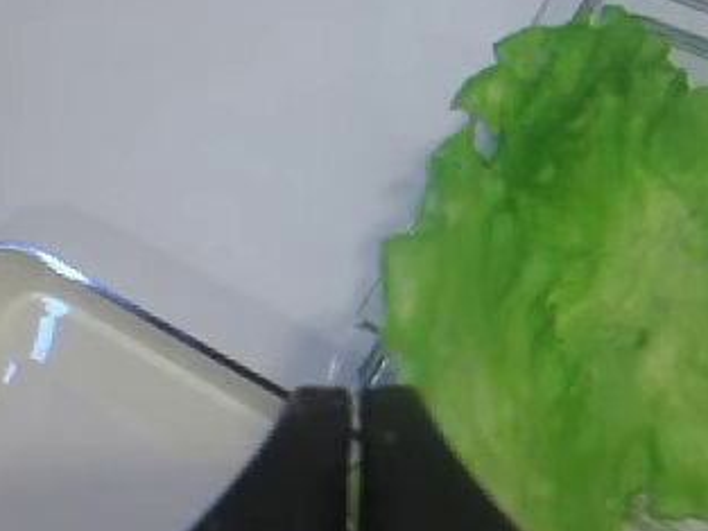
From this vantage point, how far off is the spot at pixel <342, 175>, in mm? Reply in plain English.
From where the picture was taken, the spot at pixel <342, 175> is about 366mm away.
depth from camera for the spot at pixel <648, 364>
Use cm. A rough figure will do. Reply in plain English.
The z-distance from the camera to the spot at pixel <648, 364> is 28cm.
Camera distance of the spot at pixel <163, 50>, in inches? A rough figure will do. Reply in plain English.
Seen from the camera, the spot at pixel <163, 50> lies at a depth of 16in.
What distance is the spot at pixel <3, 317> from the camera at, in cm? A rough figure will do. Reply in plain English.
From the viewpoint of this photo, the spot at pixel <3, 317> is 39cm away.
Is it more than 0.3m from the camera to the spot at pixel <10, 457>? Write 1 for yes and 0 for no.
1
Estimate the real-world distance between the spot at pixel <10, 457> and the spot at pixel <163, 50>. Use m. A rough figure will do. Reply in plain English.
In the real scene, the spot at pixel <10, 457> and the spot at pixel <163, 50> are separated by 0.15m, point to point.
